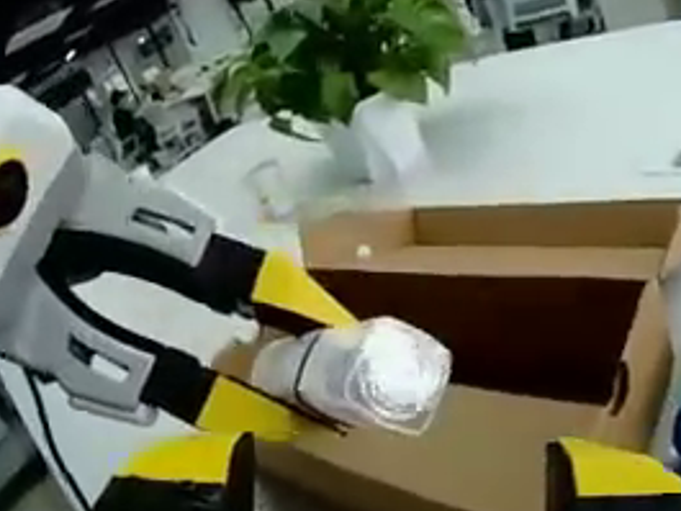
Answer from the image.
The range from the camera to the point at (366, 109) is 29.5 inches.
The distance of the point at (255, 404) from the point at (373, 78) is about 22.3 inches.
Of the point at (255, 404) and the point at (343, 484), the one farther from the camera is the point at (343, 484).
